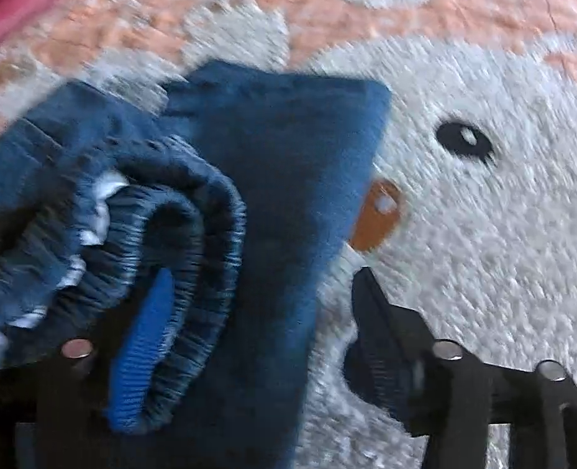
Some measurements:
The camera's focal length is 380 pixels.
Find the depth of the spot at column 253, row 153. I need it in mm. 150
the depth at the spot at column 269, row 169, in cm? 14.5
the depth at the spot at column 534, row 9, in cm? 21.8
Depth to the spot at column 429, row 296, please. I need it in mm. 131
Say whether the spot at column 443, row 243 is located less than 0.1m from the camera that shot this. no
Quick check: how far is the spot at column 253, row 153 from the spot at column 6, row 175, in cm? 11.4
